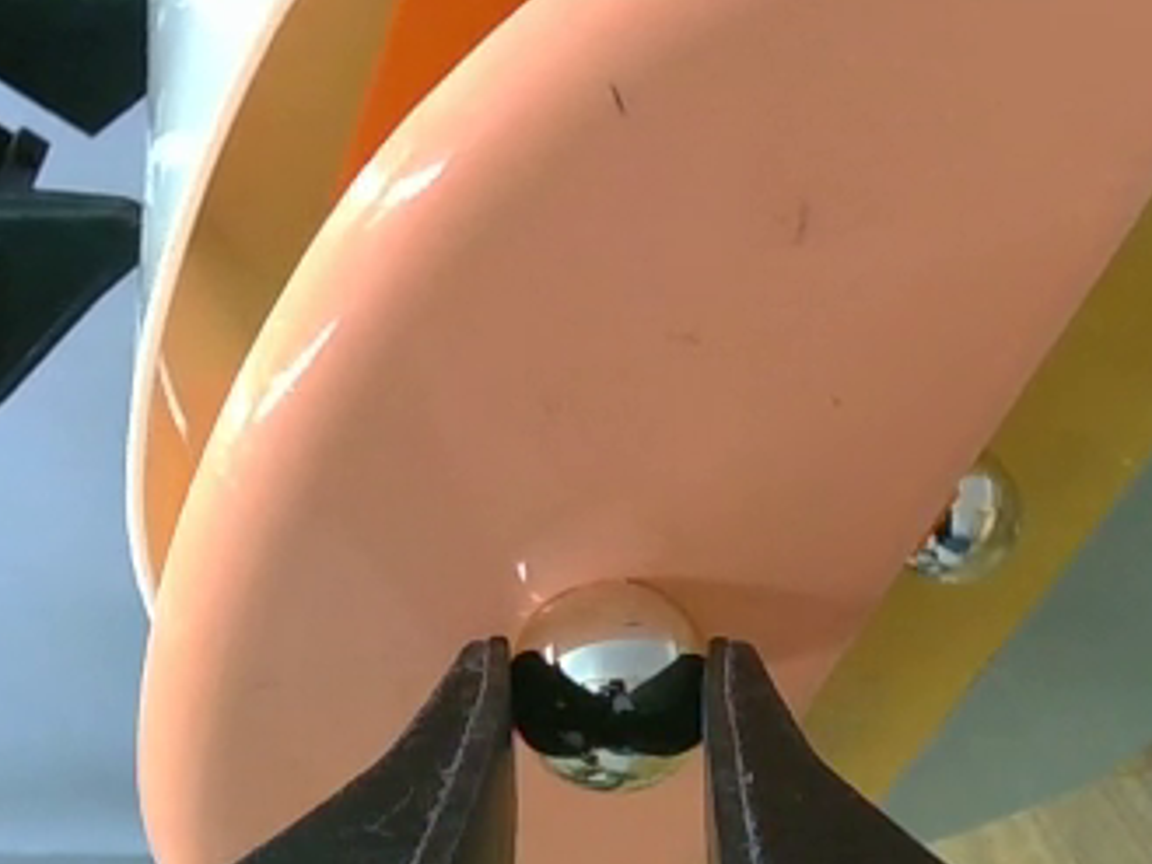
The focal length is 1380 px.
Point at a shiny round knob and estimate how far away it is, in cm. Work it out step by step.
Pixel: (607, 673)
Edge pixels: (607, 585), (607, 788)
Apparent size = 788 - 585 = 203 px
True size: about 2.2 cm
Depth = focal length * true size / apparent size = 1380 * 2.2 / 203 = 15.0 cm
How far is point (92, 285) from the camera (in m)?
0.308
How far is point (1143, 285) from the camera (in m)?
0.214
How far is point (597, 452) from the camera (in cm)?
14.3
